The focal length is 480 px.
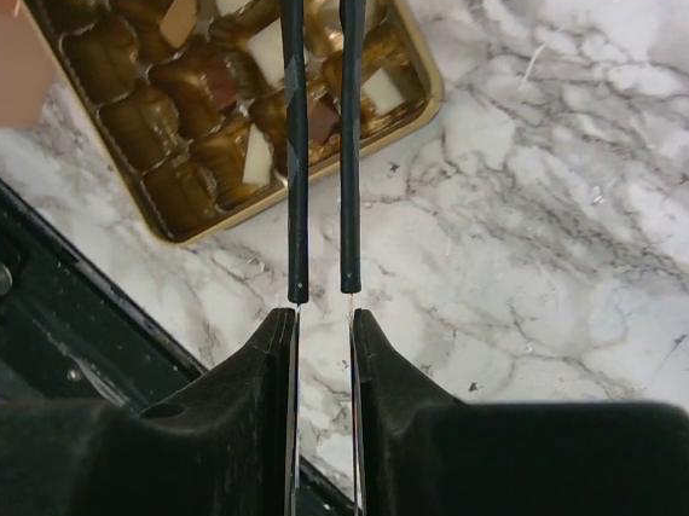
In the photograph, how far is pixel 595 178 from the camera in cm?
26.0

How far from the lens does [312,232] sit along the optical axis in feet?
1.021

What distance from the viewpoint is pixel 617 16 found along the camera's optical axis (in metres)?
0.236

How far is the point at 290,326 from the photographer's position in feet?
0.406

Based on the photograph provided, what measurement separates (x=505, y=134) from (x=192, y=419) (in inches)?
9.72

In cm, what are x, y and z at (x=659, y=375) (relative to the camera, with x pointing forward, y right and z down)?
(28.0, 18.8, 7.0)

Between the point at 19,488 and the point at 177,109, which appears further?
the point at 177,109

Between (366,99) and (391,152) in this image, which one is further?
(391,152)

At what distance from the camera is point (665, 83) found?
239 millimetres

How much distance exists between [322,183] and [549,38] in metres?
0.150

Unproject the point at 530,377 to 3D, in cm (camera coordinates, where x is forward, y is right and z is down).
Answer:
(30.1, 11.8, 7.6)

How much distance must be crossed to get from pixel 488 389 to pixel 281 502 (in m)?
0.247

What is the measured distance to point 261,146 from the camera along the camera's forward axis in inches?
10.78

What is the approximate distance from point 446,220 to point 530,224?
0.157 ft

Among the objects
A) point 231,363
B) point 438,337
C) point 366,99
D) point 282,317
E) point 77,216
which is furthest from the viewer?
point 77,216

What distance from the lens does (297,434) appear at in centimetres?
36.0

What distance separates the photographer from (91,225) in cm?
35.6

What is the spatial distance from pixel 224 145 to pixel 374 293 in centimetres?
13.1

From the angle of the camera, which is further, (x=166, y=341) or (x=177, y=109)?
(x=166, y=341)

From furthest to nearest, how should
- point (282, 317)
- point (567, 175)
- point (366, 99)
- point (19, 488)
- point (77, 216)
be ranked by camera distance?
point (77, 216), point (567, 175), point (366, 99), point (282, 317), point (19, 488)

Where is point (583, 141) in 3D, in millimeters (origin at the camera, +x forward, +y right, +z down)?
(256, 130, -63)

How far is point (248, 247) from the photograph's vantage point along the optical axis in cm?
32.7

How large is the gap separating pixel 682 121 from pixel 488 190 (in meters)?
0.102
